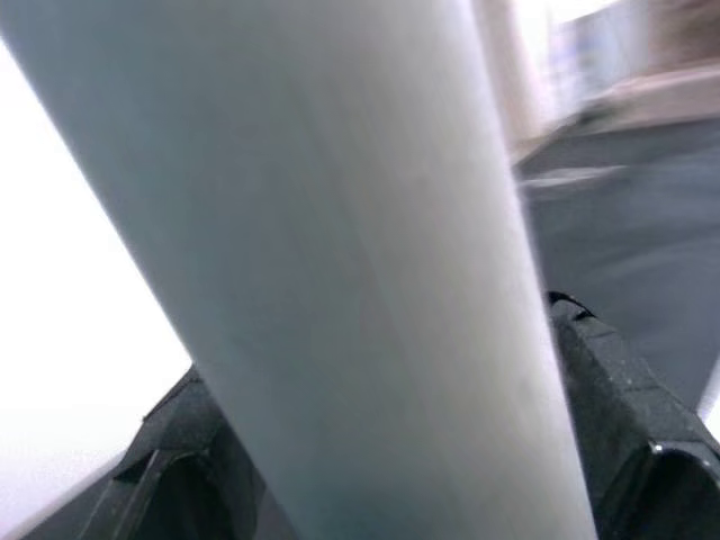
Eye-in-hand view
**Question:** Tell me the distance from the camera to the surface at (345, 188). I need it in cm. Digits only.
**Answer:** 5

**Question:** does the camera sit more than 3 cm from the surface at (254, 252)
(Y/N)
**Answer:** Y

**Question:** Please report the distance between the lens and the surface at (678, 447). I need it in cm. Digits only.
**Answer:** 6

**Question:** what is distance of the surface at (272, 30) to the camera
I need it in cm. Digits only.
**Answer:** 4

